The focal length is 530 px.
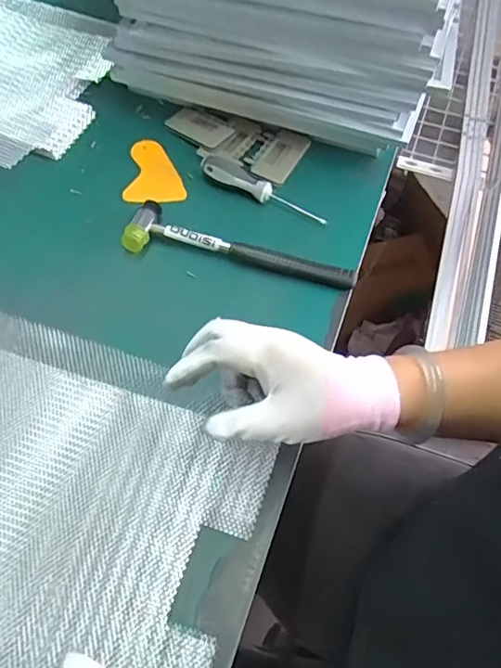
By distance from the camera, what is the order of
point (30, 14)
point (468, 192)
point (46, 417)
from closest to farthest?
point (46, 417), point (30, 14), point (468, 192)

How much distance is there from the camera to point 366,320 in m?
1.268

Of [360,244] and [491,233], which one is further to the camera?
[491,233]

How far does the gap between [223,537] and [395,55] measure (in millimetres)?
464

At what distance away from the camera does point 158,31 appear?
21.60 inches

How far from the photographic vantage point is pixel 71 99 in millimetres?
655

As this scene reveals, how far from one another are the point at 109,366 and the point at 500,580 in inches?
11.38

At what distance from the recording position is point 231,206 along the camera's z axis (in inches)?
23.51

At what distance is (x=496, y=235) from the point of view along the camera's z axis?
3.206 feet

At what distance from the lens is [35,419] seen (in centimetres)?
38.8

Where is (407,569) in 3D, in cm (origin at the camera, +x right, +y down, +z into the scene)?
(11.1, 16.6, 37.4)

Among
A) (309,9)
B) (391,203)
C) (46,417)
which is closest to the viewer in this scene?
(46,417)

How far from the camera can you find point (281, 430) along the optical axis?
0.372 meters

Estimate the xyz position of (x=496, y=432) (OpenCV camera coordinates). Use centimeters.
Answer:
(19.8, 7.9, 42.5)

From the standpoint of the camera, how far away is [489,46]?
3.615ft

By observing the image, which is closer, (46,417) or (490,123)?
(46,417)

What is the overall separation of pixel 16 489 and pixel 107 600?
9.8 centimetres

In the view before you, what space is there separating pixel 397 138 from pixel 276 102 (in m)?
0.137

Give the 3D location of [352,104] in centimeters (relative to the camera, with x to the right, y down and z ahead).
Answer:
(10.7, -24.3, 55.9)

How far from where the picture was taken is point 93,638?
0.334 meters

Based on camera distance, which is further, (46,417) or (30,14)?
(30,14)

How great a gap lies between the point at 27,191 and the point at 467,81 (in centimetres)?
87.5

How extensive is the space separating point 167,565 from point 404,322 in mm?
1013
